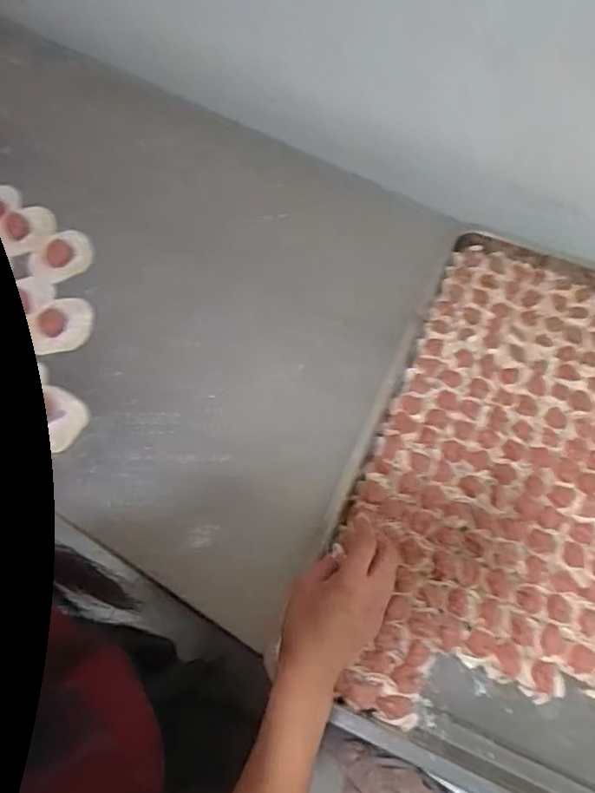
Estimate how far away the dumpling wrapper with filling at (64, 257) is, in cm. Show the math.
Edge pixels: (28, 271), (91, 243)
Physical size ≈ 9.4 cm
Size in the image = √((91 - 28)² + (271 - 243)²) = 69 px
Focal length ≈ 590 px
Depth = focal length · physical size / size in the image = 590 · 9.4 / 69 = 80.4 cm
